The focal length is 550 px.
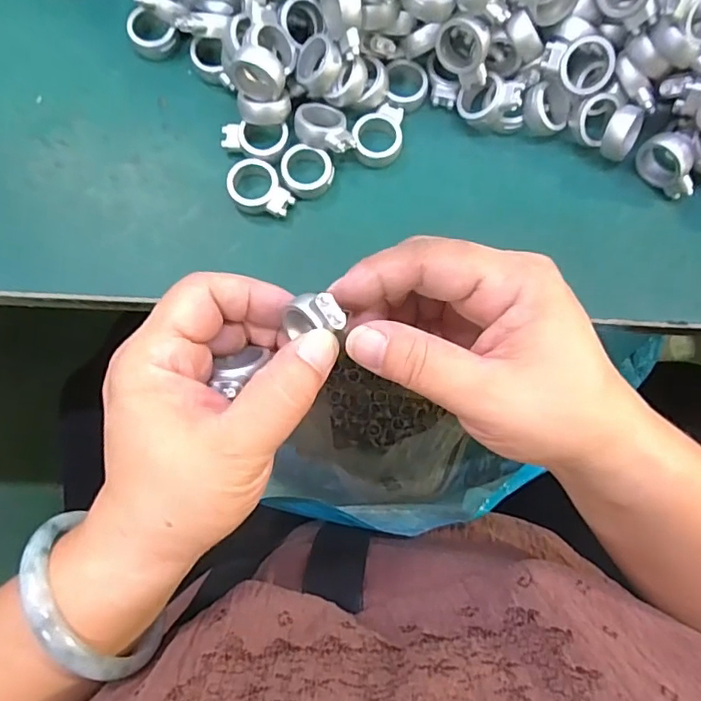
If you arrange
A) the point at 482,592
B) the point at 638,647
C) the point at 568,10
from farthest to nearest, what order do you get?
the point at 568,10 > the point at 482,592 > the point at 638,647

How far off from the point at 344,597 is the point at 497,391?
0.14 m

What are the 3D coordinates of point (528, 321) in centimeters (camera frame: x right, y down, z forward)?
(6.1, -1.0, 18.4)

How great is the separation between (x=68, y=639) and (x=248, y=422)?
10.0 centimetres

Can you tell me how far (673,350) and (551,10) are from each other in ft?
3.00

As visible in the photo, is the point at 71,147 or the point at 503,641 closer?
the point at 503,641

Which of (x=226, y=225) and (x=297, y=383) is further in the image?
(x=226, y=225)

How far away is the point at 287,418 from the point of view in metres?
0.19

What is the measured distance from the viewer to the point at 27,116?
0.970 ft

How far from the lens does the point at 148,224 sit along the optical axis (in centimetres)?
28.5

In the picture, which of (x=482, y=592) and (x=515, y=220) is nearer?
(x=482, y=592)

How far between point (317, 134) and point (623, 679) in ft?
0.85

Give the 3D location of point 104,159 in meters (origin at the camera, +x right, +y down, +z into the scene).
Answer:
(-0.130, -0.100, 0.294)

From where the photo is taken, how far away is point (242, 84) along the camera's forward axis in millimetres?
274

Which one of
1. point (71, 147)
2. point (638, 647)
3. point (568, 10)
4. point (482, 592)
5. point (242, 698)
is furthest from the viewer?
point (71, 147)

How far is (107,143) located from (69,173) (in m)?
0.03

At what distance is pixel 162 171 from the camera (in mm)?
293

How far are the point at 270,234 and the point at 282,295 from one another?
8.0 centimetres

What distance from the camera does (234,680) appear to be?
18.8 centimetres

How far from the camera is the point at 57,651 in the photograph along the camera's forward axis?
191mm

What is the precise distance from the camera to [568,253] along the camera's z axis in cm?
28.1

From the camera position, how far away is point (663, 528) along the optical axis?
0.20 m

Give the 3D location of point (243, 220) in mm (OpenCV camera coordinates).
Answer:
(-54, -66, 282)
